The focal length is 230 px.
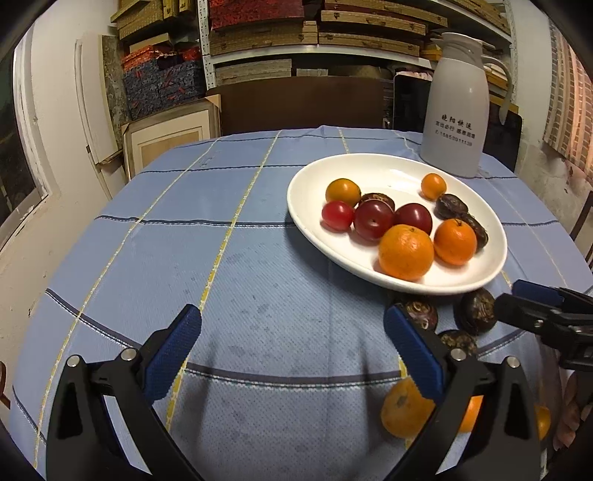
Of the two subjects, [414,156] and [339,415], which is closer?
[339,415]

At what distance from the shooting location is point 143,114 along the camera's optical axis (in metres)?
1.014

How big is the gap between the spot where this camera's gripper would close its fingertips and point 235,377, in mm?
68

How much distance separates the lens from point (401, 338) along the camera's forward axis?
90 millimetres

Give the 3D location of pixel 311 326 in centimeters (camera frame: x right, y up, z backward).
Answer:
(1.4, -6.1, -16.1)

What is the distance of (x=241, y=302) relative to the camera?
0.180 meters

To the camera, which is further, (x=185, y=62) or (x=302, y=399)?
(x=185, y=62)

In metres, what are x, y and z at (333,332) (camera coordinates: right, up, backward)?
(0.029, -0.065, -0.156)

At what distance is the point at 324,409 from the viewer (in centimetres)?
11.5

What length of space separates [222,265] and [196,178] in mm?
233

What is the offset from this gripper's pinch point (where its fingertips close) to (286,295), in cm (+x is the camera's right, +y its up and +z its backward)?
(-0.6, -0.7, -5.3)

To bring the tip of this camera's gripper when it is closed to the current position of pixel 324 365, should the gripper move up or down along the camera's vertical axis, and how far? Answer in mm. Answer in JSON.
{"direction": "down", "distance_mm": 48}

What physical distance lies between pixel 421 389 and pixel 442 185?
27.3 centimetres

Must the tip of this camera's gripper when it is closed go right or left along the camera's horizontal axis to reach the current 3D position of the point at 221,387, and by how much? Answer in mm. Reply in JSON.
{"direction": "left", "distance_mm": 49}

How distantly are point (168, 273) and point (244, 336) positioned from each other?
11.0 centimetres

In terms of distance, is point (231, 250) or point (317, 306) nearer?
point (317, 306)

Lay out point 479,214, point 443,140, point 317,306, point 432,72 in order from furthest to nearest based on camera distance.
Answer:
point 432,72, point 443,140, point 479,214, point 317,306

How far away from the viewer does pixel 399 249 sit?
0.504ft

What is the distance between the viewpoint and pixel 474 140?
29.3cm

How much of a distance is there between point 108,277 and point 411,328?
29.4 centimetres

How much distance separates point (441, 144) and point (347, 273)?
0.353 metres

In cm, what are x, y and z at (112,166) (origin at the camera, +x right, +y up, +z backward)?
(-107.9, 46.1, -98.6)

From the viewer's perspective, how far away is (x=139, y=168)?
1064 mm

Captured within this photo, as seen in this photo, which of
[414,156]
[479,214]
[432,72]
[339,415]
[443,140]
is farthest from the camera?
[432,72]

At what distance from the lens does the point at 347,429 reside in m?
0.102

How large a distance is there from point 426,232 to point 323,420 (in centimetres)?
17.5

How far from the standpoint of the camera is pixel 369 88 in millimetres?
894
